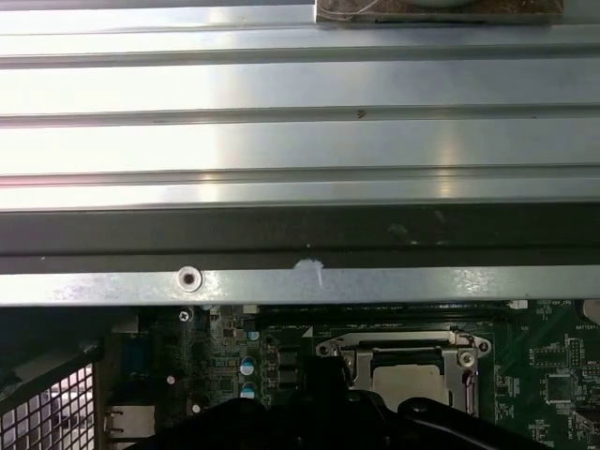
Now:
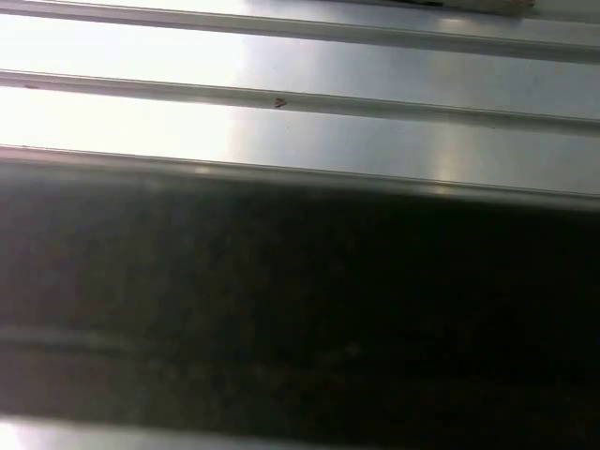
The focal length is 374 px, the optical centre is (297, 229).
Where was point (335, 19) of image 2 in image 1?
[398, 42]
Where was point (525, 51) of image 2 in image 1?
[556, 52]
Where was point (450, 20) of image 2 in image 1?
[493, 33]
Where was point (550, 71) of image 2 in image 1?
[578, 67]
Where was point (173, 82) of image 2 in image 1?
[275, 107]
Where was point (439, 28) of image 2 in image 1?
[485, 41]
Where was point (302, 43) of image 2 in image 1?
[374, 65]
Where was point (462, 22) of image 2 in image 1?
[503, 34]
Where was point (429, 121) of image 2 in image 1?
[482, 118]
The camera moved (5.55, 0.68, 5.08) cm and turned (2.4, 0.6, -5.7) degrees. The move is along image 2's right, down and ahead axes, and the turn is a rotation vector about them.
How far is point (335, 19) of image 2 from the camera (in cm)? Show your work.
Same point in image 1: (398, 42)
Lens distortion: small
With the camera's turn undone = (398, 42) rotated by (-2.4, -0.6, 5.7) degrees = (409, 72)
Disparity in x = 409 - 335 = 74 px
Pixels from centre = 409 - 297 = 112 px
Depth = (focal length * move right - pixels from centre * move ahead) / disparity = (374 * 5.55 - 112 * 5.08) / 74 = (2075.7 - 568.96) / 74 = 1506.74 / 74 = 20.4 cm
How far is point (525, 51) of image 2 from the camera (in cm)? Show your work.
Same point in image 1: (556, 52)
Lens distortion: small
With the camera's turn undone = (556, 52) rotated by (-2.4, -0.6, 5.7) degrees = (561, 98)
Disparity in y = 98 - 51 = 47 px
Pixels from centre = 98 - 229 = -131 px
Depth = (focal length * move down - pixels from centre * move ahead) / disparity = (374 * 0.68 - (-131) * 5.08) / 47 = (254.32 - (-665.48)) / 47 = 919.8 / 47 = 19.6 cm
